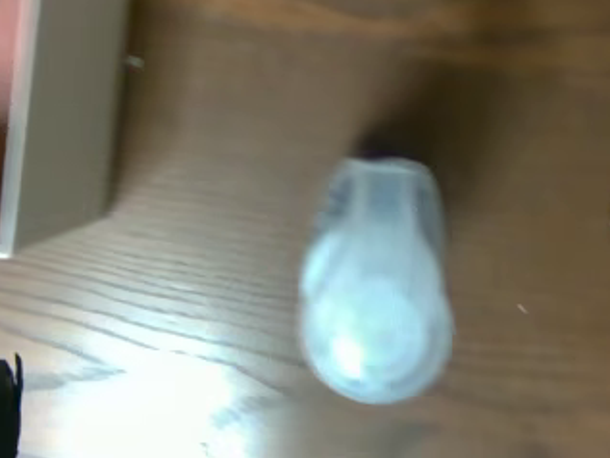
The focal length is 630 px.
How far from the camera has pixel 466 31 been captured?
0.29 m

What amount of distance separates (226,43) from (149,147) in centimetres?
6.4

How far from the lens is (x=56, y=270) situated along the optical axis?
32.5cm

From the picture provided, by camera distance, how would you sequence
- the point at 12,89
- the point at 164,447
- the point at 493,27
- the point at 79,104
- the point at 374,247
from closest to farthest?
the point at 374,247
the point at 79,104
the point at 493,27
the point at 12,89
the point at 164,447

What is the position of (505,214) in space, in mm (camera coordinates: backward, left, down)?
(-302, -98, -7)

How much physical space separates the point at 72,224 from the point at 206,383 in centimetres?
11.0

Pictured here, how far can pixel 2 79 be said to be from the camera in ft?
1.01

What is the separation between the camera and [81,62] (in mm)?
253

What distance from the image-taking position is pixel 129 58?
0.30 m

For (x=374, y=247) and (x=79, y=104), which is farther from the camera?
(x=79, y=104)

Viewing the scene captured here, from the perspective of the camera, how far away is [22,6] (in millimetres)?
302

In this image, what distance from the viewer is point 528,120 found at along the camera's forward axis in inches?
11.57

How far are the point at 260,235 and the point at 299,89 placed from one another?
0.245 feet

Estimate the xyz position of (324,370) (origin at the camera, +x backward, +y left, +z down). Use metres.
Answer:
(-0.151, -0.005, 0.033)

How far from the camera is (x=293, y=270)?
1.033ft

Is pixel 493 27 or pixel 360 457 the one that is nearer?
pixel 493 27

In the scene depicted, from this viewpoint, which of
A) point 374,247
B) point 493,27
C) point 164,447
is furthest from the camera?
point 164,447

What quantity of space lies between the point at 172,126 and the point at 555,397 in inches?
9.21

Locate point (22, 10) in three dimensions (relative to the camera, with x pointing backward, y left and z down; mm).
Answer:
(-303, 139, -107)

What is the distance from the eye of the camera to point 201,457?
0.33 metres

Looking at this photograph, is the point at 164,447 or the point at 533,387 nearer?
the point at 533,387

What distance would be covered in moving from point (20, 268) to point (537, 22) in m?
0.28

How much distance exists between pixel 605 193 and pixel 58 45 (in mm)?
252
